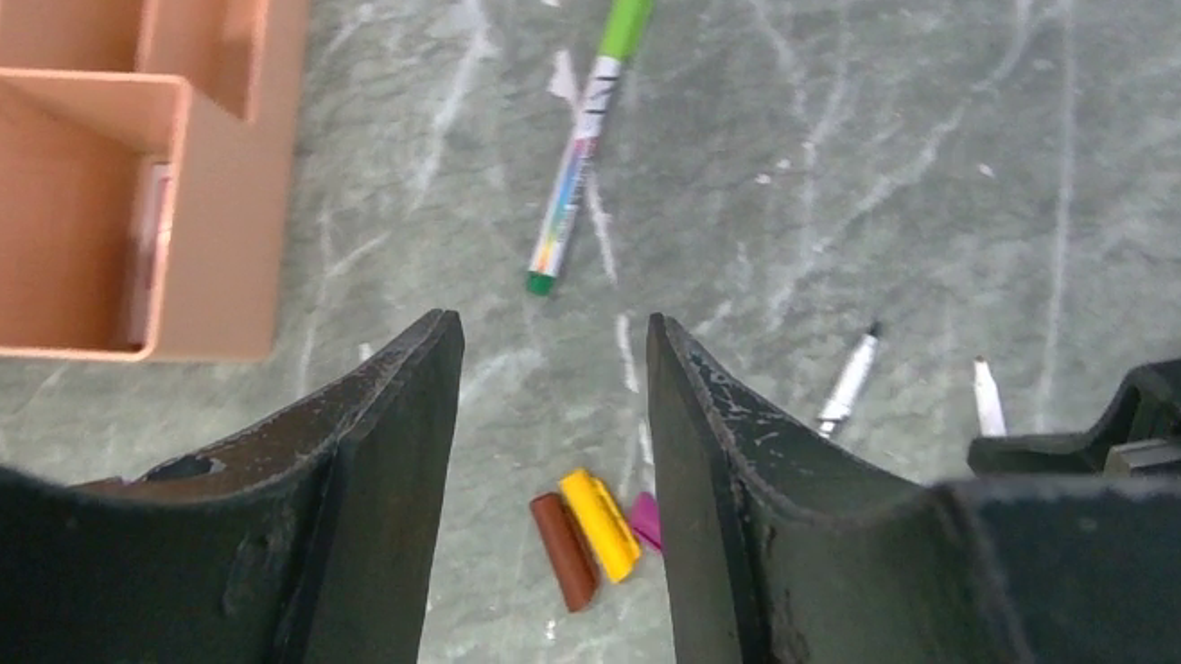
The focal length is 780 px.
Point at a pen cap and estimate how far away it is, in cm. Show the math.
Position in the image: (600, 519)
Edges: (575, 471), (629, 575)
Size in the image = √((629 − 575)² + (575 − 471)²) = 117 px
Real size ≈ 4.2 cm
Depth = focal length × real size ÷ size in the image = 780 × 4.2 ÷ 117 = 28.0 cm
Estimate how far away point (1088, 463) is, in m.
0.21
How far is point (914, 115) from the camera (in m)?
0.32
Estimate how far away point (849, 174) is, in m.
0.32
